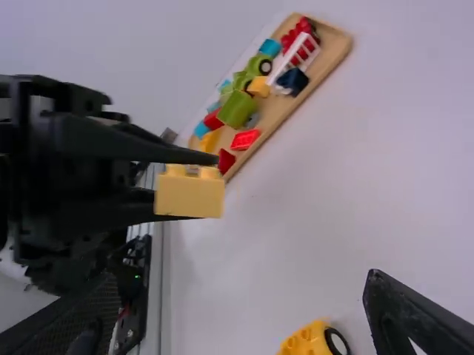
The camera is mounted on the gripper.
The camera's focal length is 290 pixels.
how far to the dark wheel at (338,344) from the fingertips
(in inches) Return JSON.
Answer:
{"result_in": 7.7}
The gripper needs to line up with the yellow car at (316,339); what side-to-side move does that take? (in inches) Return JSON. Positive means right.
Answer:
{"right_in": 2.4}
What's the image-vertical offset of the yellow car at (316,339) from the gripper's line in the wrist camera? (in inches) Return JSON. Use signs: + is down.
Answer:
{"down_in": 5.6}
